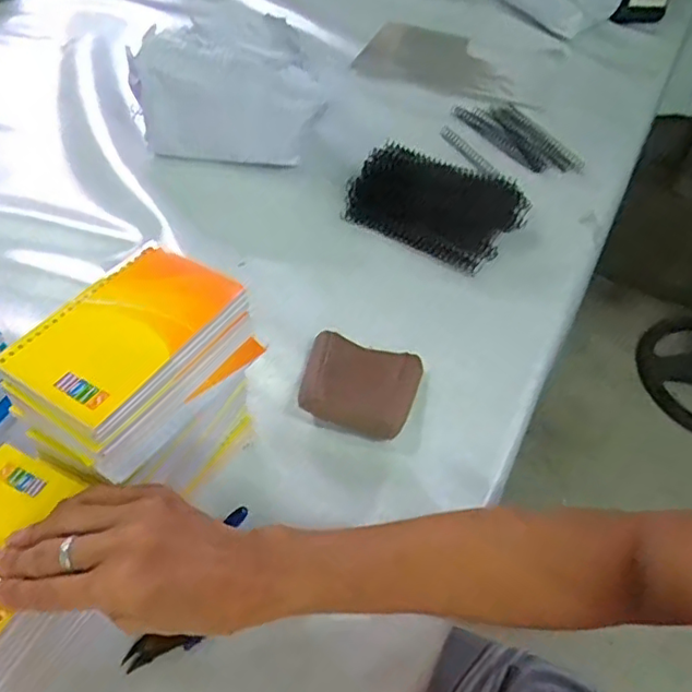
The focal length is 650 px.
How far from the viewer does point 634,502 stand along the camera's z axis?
1689 mm

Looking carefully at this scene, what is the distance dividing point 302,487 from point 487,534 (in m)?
0.158

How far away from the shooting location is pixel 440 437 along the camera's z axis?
504 millimetres

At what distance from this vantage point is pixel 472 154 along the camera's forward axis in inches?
30.39

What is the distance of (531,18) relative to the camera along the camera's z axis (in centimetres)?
109.0

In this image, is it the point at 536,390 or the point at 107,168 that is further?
the point at 107,168

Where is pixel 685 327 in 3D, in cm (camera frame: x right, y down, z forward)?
(94.9, -4.8, 191.4)

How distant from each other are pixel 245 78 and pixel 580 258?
38.9 cm

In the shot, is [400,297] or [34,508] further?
[400,297]

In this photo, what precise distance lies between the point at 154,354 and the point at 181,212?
362 mm

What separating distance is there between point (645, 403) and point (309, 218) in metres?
1.320

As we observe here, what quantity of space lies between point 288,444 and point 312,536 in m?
0.131

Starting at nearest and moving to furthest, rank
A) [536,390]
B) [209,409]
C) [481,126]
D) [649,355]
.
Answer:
[209,409], [536,390], [481,126], [649,355]

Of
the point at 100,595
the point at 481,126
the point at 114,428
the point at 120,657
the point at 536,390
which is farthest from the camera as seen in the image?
the point at 481,126

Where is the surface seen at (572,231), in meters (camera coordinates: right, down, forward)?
(0.233, -0.118, 0.699)

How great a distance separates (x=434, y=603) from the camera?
0.360 metres

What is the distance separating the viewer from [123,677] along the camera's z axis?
36.8 cm

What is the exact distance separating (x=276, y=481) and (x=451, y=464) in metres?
0.131

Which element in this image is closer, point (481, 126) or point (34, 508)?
point (34, 508)

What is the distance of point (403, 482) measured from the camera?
47.6cm

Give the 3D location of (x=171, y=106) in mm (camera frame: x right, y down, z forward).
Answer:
(-191, -261, 698)

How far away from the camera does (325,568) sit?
0.350 metres

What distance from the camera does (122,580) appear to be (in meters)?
0.290
